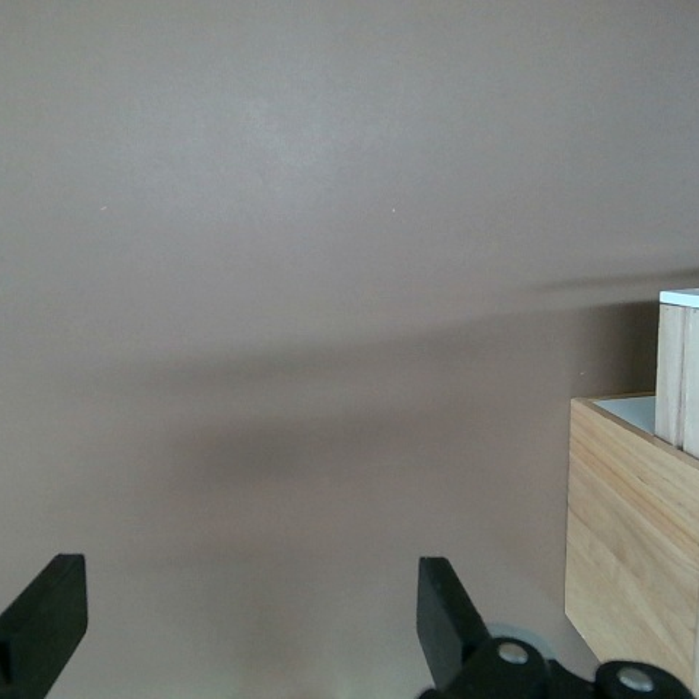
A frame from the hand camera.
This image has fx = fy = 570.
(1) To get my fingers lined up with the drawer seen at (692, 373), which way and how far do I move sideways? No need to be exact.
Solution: Relative to the jaws, the side-to-side position of the drawer seen at (692, 373) is 12 in right.
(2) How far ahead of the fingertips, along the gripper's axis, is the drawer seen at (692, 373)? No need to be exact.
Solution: Looking down the gripper's axis, the fingertips are behind the drawer seen at (692, 373) by 10 in.
